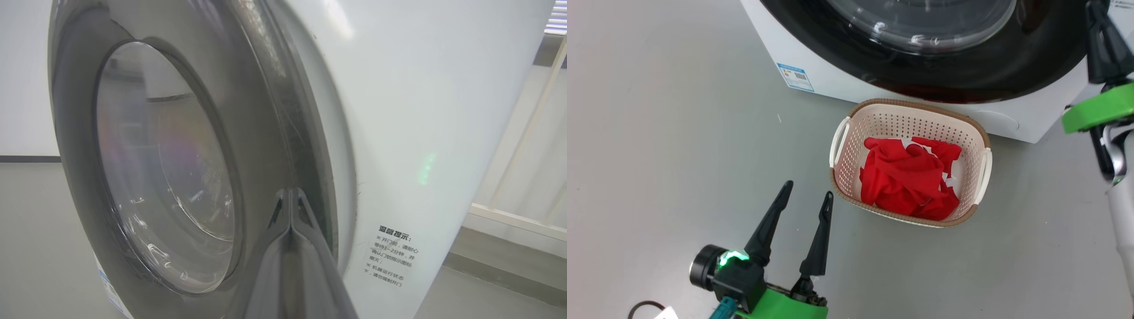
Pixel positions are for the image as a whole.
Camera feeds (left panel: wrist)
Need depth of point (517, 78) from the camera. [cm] around 11 cm
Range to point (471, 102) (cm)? around 13 cm
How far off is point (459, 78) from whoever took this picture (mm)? around 127 mm
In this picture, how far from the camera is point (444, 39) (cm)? around 12 cm
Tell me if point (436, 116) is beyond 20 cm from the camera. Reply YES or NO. NO
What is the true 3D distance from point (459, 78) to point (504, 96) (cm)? around 3 cm
